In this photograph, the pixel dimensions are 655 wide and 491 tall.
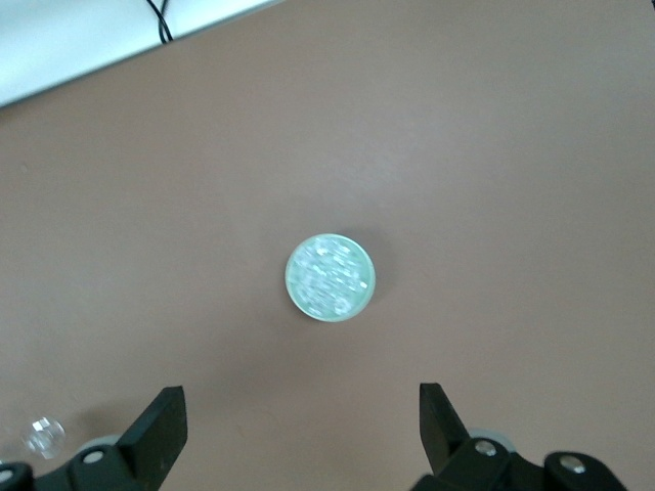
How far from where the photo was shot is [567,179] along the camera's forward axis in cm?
65.2

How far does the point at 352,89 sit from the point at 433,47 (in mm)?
147

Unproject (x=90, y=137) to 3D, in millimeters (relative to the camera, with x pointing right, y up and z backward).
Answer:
(-395, 181, -647)

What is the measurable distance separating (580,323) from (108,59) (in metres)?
0.899

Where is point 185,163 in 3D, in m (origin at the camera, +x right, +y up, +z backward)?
(-0.237, 0.138, -0.650)

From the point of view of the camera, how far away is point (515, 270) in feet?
2.171

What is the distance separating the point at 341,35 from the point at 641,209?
0.574 metres

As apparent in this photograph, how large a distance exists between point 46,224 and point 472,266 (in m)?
0.716

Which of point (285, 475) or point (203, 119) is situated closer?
point (203, 119)

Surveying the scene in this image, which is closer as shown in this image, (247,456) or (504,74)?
(504,74)

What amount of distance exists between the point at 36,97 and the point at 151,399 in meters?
0.538

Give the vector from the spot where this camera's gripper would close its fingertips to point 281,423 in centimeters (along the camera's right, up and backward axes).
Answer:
(-7.2, -24.6, -51.7)

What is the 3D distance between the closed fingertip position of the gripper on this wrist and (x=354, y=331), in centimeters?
51.5

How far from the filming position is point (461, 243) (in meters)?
0.659

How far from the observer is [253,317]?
0.668 meters

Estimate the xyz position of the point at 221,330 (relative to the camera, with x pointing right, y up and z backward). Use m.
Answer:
(-0.183, -0.142, -0.669)

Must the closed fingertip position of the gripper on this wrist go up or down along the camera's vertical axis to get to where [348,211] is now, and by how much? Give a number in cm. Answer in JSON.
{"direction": "up", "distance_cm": 11.9}

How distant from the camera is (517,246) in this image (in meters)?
0.659

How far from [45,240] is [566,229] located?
0.873 meters

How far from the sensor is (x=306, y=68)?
640mm

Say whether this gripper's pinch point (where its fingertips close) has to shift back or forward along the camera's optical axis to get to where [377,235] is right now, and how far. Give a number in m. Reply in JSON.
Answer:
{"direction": "forward", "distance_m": 0.495}

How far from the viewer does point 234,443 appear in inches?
26.89

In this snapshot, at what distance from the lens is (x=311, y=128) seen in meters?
0.647

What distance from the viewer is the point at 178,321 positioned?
0.668 meters
